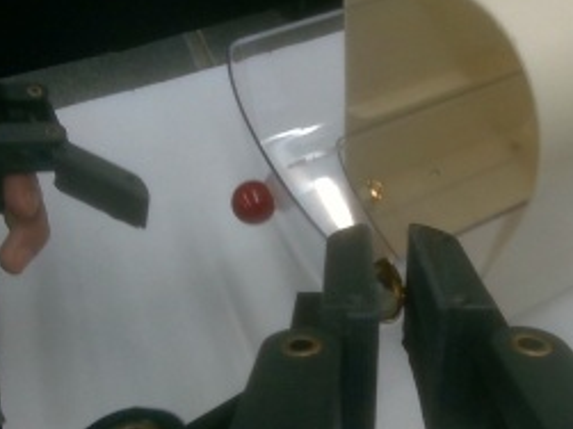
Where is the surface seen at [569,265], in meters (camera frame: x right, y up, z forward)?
(0.148, -0.027, 0.243)

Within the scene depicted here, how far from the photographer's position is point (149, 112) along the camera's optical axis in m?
0.42

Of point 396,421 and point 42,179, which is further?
point 42,179

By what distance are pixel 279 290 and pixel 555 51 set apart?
0.23 m

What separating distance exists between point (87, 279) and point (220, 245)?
0.289 feet

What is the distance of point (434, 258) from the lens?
88mm

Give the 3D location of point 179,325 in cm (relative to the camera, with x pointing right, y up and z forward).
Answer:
(-6.6, -7.0, 31.7)

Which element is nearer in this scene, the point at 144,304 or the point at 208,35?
the point at 144,304

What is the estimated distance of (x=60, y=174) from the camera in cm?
20.9

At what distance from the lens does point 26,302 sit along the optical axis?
1.101 feet

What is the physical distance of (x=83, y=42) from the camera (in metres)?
1.40

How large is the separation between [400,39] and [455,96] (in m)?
0.06

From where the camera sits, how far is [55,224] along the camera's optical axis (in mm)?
369

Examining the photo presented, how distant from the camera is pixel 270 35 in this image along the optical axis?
0.21 metres

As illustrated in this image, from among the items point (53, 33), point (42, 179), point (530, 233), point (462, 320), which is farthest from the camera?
point (53, 33)

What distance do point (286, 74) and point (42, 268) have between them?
0.23 meters

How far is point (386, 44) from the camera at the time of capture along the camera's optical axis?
240 mm
